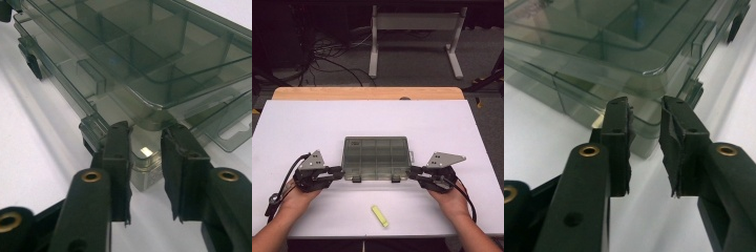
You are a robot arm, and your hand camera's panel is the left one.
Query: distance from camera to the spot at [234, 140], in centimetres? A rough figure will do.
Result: 11 cm
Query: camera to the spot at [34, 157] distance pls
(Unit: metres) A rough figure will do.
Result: 0.16 m
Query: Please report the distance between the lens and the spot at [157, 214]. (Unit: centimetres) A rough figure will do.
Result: 13 cm
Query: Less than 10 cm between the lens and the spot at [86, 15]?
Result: no
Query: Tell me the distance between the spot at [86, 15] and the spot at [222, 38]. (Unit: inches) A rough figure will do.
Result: 5 in
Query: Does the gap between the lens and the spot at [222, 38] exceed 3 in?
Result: yes
